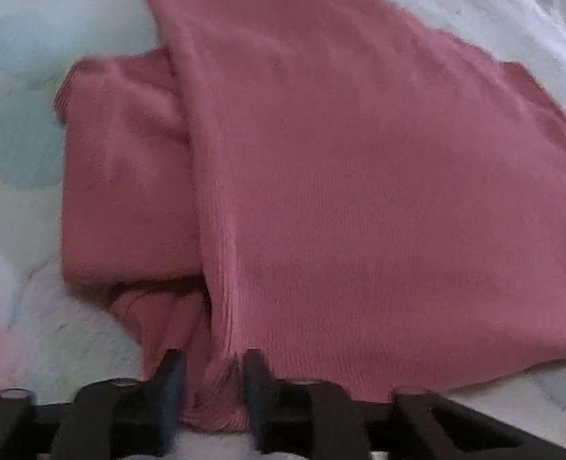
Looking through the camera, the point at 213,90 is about 0.234 m away.
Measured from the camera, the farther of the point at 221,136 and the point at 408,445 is the point at 221,136.
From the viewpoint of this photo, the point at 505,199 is 0.267 m away.
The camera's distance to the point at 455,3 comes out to 0.496 m.
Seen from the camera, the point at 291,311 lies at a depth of 0.178 m.
